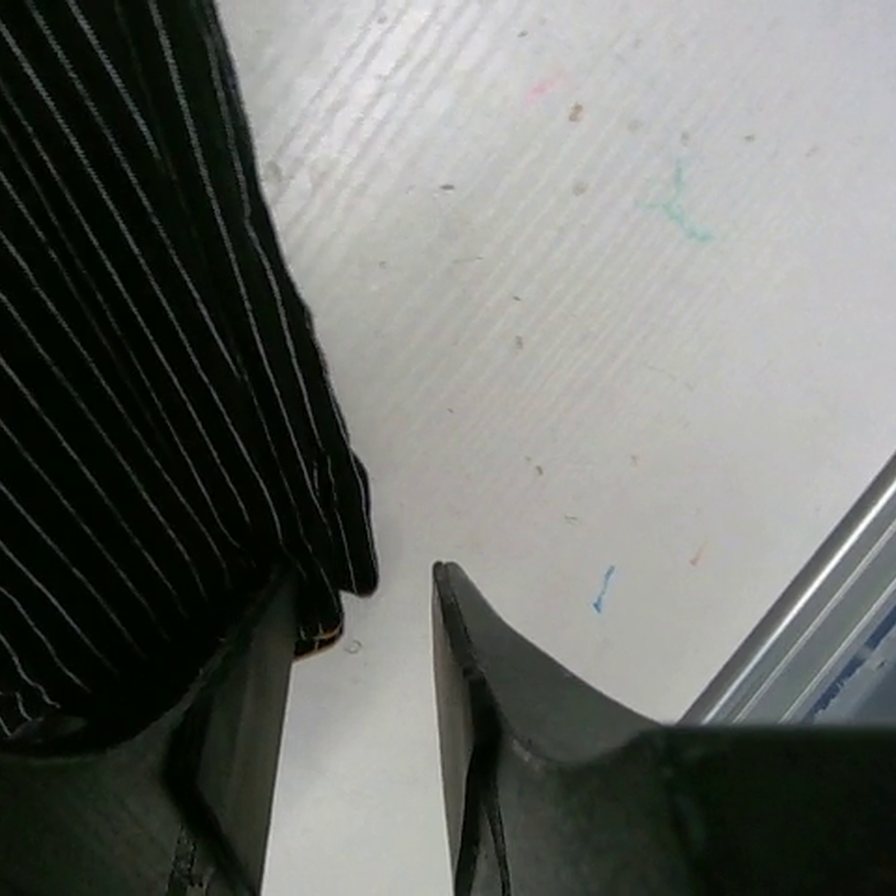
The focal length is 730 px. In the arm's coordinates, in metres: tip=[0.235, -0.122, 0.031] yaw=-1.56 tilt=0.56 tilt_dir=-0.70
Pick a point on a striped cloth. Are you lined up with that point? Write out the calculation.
Striped cloth: at (71, 434)
Where the gripper would land: (343, 540)
Error right in the picture ~ -0.050 m
Error up in the picture ~ 0.035 m
Picture right, in the arm's axes = (cos(yaw), sin(yaw)) = (cos(-1.56), sin(-1.56)) = (0.011, -1.000)
Picture up, in the arm's axes = (-sin(yaw), cos(yaw)) = (1.000, 0.011)
Move = error right * picture right + error up * picture up = -0.050 * (0.011, -1.000) + 0.035 * (1.000, 0.011) = (0.034, 0.050) m
Target = tip + move = (0.235, -0.122) + (0.034, 0.050) = (0.269, -0.072) m
Length of the move = sqrt(0.034**2 + 0.050**2) = 0.060 m
Lined up (within 0.02 m)? 0.060 >= 0.02, so no
